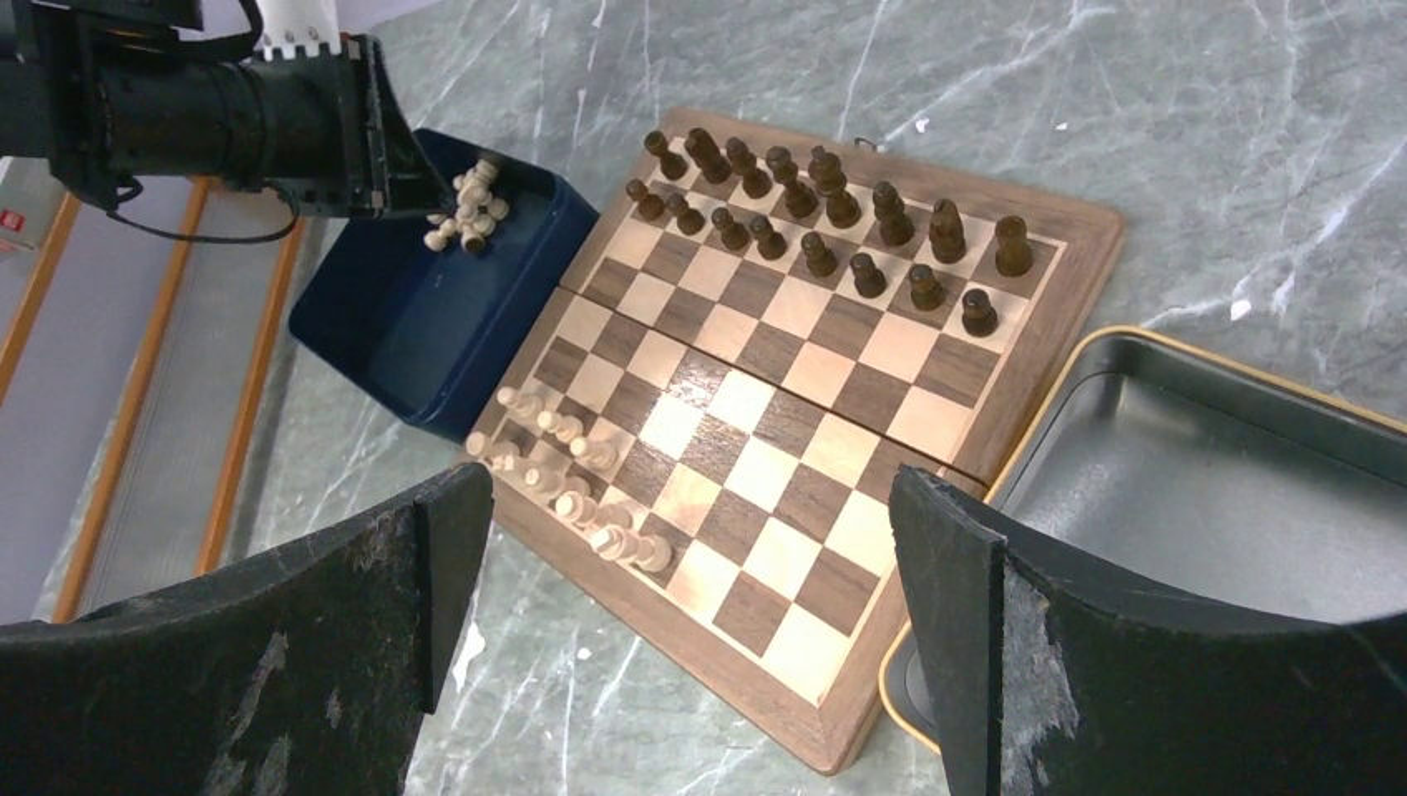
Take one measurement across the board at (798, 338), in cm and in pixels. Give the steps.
True span: about 28.7 cm
Endpoints: (642, 634), (895, 156)
Span in the image = sqrt((895 - 642)^2 + (634 - 156)^2) = 541 px
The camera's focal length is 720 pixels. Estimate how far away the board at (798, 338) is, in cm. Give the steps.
Depth = focal length * true span / span in the image = 720 * 28.7 / 541 = 38.2 cm
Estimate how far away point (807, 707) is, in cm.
31.6
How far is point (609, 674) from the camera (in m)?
0.387
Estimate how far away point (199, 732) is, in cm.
6.6
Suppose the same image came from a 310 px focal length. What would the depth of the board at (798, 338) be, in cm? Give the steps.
Depth = focal length * true span / span in the image = 310 * 28.7 / 541 = 16.4 cm
